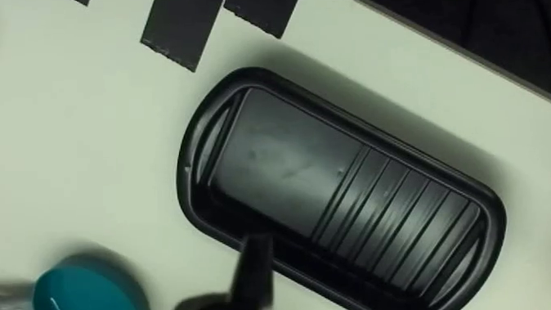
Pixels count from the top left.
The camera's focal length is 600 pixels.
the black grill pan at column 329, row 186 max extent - 25.7cm
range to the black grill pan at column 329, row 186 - 48.6cm
